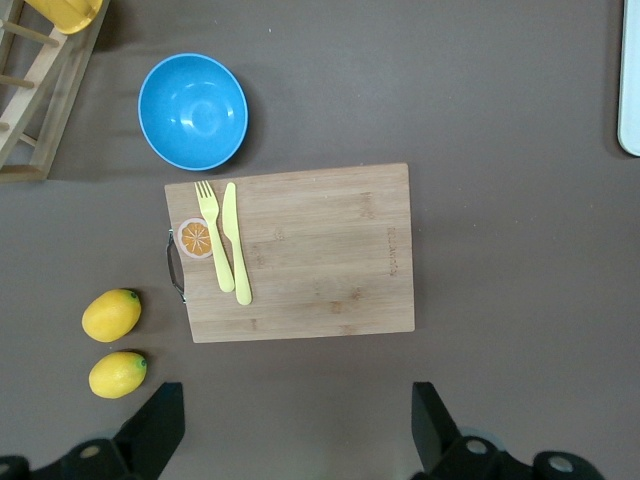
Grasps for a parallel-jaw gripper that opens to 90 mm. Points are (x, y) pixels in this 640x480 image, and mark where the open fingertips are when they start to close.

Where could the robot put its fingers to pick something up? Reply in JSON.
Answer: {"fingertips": [[100, 351], [142, 391]]}

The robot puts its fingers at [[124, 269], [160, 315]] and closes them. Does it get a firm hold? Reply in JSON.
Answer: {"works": false, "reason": "misses"}

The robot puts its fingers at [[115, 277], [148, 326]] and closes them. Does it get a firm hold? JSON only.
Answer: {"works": false, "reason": "slips"}

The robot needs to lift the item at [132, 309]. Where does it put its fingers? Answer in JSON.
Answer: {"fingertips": [[97, 289], [134, 336]]}

